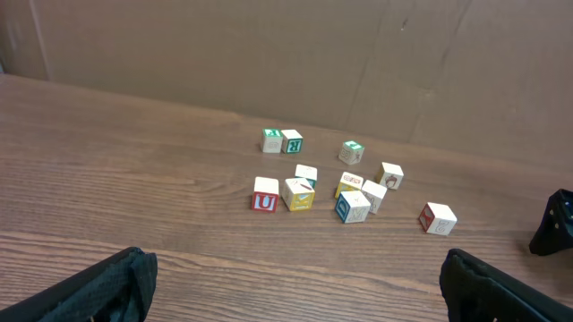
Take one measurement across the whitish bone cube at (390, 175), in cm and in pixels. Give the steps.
Actual span ≈ 3.6 cm
Endpoints: (379, 171), (401, 180)
Apparent span = √((401 − 379)² + (180 − 171)²) = 24 px
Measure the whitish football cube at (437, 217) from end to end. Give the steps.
Actual span ≈ 4.0 cm
Endpoints: (435, 234), (440, 204)
Apparent span = √((440 − 435)² + (234 − 204)²) = 30 px
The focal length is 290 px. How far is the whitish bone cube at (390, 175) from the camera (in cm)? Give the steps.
Distance = focal length × actual span ÷ apparent span = 290 × 3.6 ÷ 24 = 43.5 cm
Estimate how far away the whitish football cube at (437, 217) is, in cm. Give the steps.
Distance = focal length × actual span ÷ apparent span = 290 × 4.0 ÷ 30 = 38.7 cm
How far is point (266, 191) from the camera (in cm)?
34.9
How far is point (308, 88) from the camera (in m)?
0.592
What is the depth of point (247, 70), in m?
0.578
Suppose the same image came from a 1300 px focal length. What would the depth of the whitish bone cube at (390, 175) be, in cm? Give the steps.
Distance = focal length × actual span ÷ apparent span = 1300 × 3.6 ÷ 24 = 195.0 cm
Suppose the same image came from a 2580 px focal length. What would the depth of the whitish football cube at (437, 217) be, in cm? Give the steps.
Distance = focal length × actual span ÷ apparent span = 2580 × 4.0 ÷ 30 = 344.0 cm
